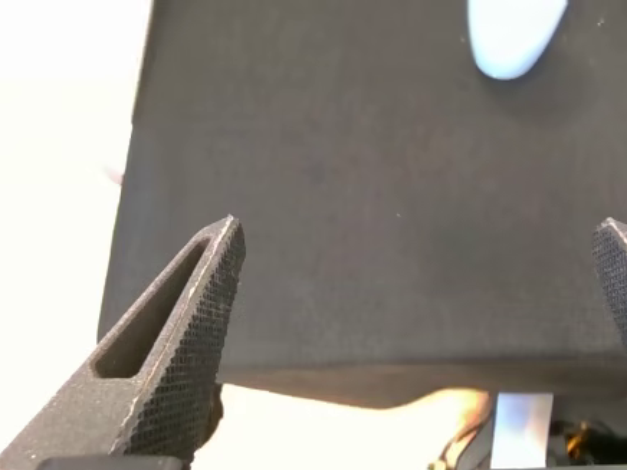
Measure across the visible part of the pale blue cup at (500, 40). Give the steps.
Physical size ~ 6.1 cm
Edge pixels: (469, 40), (550, 40)
Size in the image = 550 - 469 = 81 px
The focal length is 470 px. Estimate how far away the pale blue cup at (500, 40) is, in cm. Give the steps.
Distance = focal length * physical size / size in the image = 470 * 6.1 / 81 = 35.4 cm
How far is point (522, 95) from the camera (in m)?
0.391
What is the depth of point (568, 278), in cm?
33.2
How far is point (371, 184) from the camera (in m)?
0.377
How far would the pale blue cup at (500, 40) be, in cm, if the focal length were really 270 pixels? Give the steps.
Distance = focal length * physical size / size in the image = 270 * 6.1 / 81 = 20.3 cm
